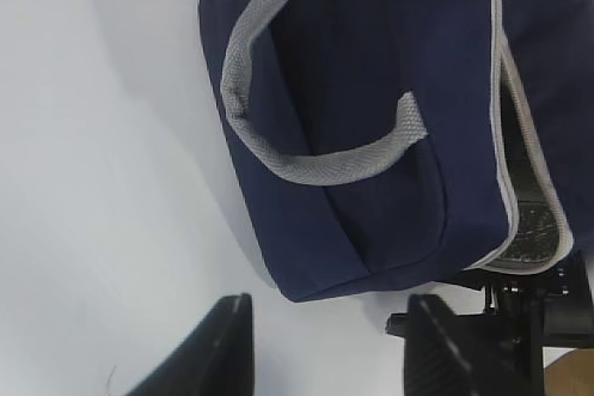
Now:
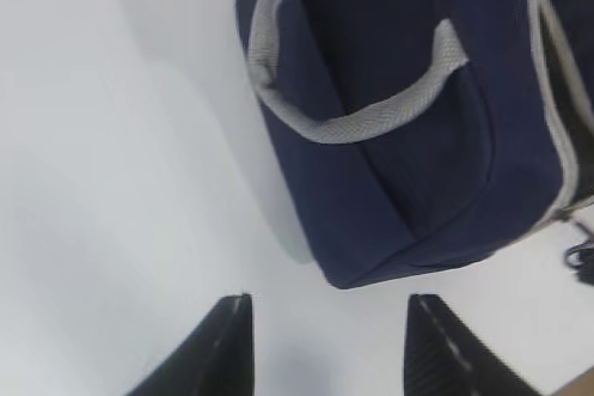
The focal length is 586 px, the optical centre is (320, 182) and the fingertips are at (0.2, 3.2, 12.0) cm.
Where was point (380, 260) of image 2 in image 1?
[334, 283]
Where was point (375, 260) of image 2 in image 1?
[329, 283]
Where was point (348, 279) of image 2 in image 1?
[301, 294]
